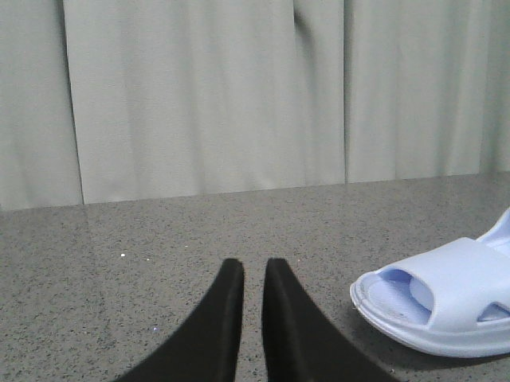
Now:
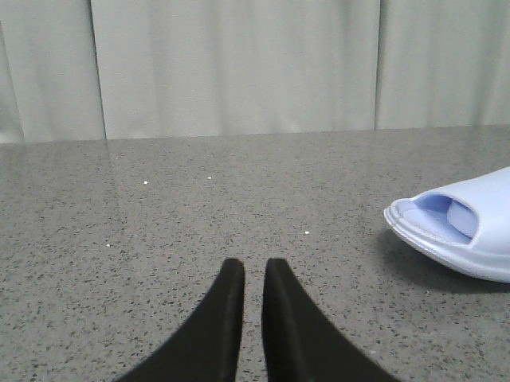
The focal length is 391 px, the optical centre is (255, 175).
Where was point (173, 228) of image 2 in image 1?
[150, 309]
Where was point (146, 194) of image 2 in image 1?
[123, 269]
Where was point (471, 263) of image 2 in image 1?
[430, 343]
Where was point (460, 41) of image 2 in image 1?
[418, 99]
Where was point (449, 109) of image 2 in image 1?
[414, 161]
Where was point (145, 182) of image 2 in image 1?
[122, 255]
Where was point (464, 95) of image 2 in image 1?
[427, 147]
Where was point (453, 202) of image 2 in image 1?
[413, 275]
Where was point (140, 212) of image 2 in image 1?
[117, 290]
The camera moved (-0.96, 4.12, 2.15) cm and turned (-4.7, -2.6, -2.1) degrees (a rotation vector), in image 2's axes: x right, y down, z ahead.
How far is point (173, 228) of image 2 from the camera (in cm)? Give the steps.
Same point in image 1: (150, 309)
Lens distortion: small
With the camera's turn undone = (150, 309) rotated by (4.7, 2.6, 2.1) degrees = (167, 269)
Disparity in y = 269 − 228 = 41 px
Pixels from centre = 269 − 175 = 94 px
Depth = (focal length × move down − pixels from centre × move ahead) ÷ disparity = (391 × 4.12 − 94 × 2.15) ÷ 41 = (1610.92 − 202.1) ÷ 41 = 1408.82 ÷ 41 = 34.4 cm
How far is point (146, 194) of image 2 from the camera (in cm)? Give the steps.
Same point in image 1: (123, 269)
Lens distortion: small
With the camera's turn undone = (123, 269) rotated by (4.7, 2.6, 2.1) degrees = (142, 230)
Disparity in y = 230 − 194 = 36 px
Pixels from centre = 230 − 175 = 55 px
Depth = (focal length × move down − pixels from centre × move ahead) ÷ disparity = (391 × 4.12 − 55 × 2.15) ÷ 36 = (1610.92 − 118.25) ÷ 36 = 1492.67 ÷ 36 = 41.5 cm
